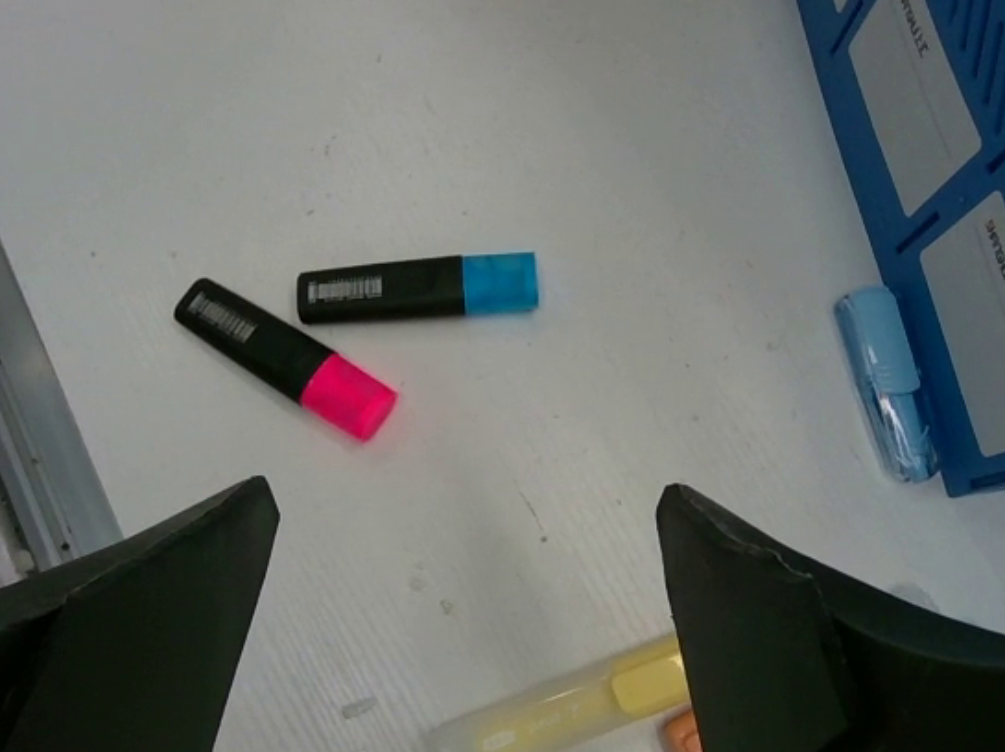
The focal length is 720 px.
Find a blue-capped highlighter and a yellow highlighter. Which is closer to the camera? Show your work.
Blue-capped highlighter: at (876, 349), depth ≈ 30.5 cm
Yellow highlighter: at (638, 684), depth ≈ 26.9 cm
Compare the depths: 26.9 < 30.5
Closer to the camera: yellow highlighter
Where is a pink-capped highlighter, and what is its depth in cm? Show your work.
Location: (242, 330)
Opposite edges: (268, 382), (300, 332)
Size in pixels = sqrt((300 - 268)^2 + (382 - 332)^2) = 59 px
True size ≈ 2.5 cm
Distance from the camera = focal length * true size / size in pixels = 720 * 2.5 / 59 = 30.5 cm
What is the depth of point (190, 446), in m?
0.310
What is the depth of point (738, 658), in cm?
10.4
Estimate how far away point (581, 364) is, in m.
0.317
